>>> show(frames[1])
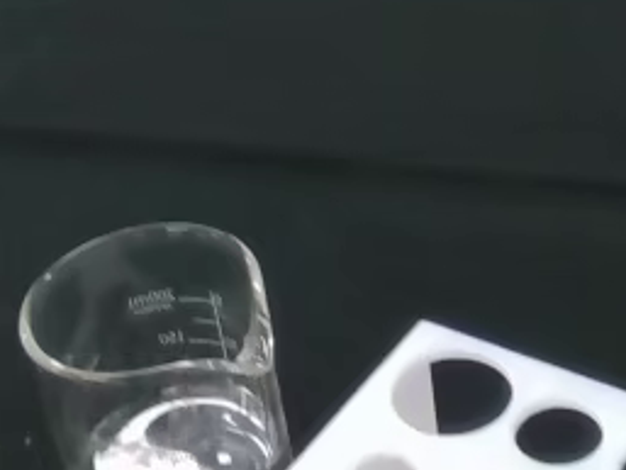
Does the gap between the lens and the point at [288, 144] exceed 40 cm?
Yes.

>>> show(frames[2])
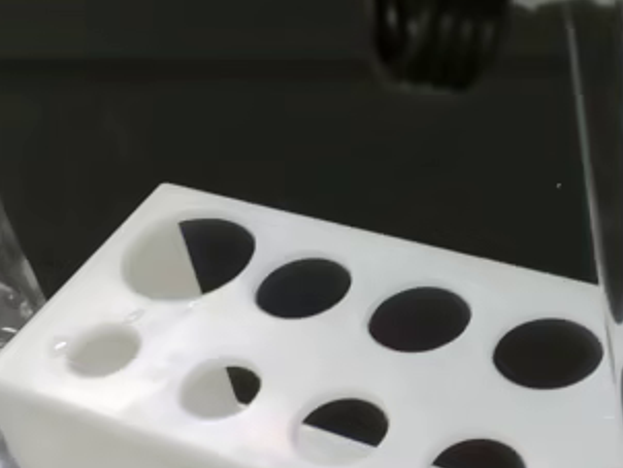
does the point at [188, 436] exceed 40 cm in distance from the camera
No.

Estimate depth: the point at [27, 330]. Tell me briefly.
It's roughly 27.8 cm from the lens.

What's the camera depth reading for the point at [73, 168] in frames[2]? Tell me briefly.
The point at [73, 168] in frames[2] sits about 48.5 cm away.

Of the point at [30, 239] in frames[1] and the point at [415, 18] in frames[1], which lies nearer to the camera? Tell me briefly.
The point at [30, 239] in frames[1] sits closer.

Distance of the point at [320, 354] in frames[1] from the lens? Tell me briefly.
That's 54.0 cm.

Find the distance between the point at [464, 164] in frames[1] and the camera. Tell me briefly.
62.1 cm, roughly.

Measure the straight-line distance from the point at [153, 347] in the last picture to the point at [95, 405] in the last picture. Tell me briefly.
I get 1.9 cm.

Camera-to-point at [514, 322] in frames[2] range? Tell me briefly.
Somewhere near 25.3 cm.

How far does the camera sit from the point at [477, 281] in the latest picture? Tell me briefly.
About 26.5 cm from the camera.

